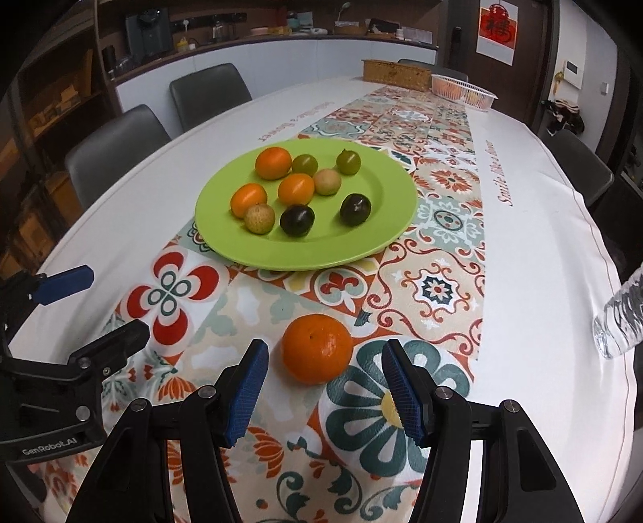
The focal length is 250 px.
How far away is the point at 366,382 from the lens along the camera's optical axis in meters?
0.139

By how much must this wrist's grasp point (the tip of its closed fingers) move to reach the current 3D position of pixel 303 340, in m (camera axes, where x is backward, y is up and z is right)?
(0.006, 0.004, -0.012)

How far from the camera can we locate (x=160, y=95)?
61.4 cm

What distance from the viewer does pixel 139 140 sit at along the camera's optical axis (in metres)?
0.555

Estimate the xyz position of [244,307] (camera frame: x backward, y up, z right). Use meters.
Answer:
(-0.172, -0.022, -0.058)

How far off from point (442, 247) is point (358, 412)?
154 millimetres

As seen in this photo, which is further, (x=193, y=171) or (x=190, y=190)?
(x=193, y=171)

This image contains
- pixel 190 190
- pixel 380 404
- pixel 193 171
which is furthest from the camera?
pixel 193 171

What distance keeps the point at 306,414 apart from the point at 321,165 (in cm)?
25.8

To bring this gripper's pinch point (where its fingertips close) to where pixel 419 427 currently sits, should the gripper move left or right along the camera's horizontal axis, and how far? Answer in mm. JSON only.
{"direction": "right", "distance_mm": 30}

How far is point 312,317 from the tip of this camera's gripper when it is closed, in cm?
1.7

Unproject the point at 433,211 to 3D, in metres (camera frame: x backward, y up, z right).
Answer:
(-0.233, 0.068, 0.111)

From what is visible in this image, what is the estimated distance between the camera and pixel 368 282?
18.2 centimetres

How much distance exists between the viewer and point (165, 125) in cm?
70.6

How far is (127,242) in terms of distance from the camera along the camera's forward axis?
0.223 meters

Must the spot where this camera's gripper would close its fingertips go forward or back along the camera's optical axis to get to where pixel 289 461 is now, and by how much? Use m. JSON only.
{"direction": "back", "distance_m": 0.018}

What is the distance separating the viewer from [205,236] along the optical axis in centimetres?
18.8

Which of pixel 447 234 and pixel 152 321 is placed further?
pixel 447 234

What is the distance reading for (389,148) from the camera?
321 millimetres

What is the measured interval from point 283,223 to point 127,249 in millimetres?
194

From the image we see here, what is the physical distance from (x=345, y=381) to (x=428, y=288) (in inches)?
3.69

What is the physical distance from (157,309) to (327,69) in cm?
208.4

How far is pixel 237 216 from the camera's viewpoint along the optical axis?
20.9cm

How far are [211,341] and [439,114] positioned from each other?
0.663 meters

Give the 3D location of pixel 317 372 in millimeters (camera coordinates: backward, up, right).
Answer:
(-121, -49, -4)

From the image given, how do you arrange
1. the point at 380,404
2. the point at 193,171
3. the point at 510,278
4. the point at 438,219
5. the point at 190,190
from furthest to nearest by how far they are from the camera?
the point at 193,171, the point at 190,190, the point at 438,219, the point at 510,278, the point at 380,404
